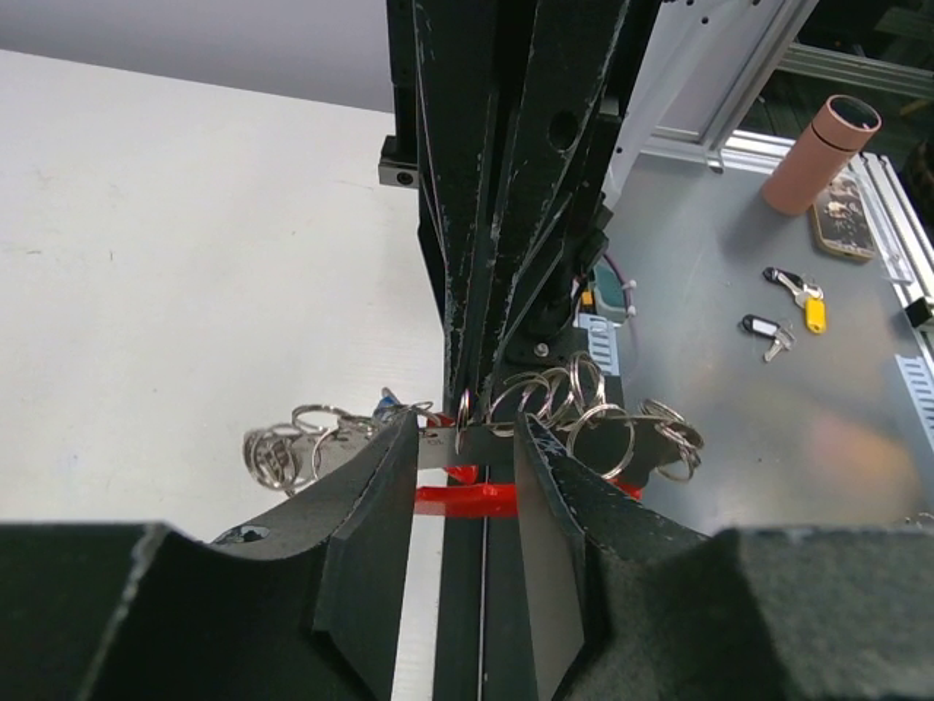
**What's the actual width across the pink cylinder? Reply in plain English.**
The breadth of the pink cylinder is about 6.1cm.

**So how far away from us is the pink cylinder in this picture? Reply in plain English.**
From the viewpoint of this photo, the pink cylinder is 63.6cm away.

